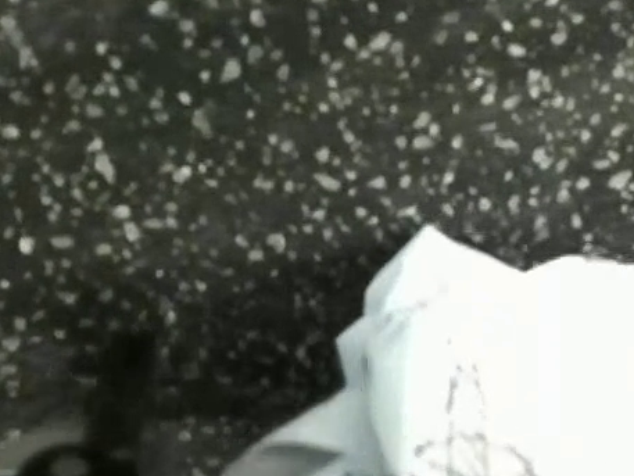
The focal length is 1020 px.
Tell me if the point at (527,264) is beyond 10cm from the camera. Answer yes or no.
yes
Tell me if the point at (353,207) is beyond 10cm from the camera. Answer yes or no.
yes
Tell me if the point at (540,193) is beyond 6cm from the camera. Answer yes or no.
yes
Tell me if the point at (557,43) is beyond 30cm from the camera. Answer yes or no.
no
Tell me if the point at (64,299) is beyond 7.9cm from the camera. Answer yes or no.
yes
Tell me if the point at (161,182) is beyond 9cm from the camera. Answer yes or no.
yes
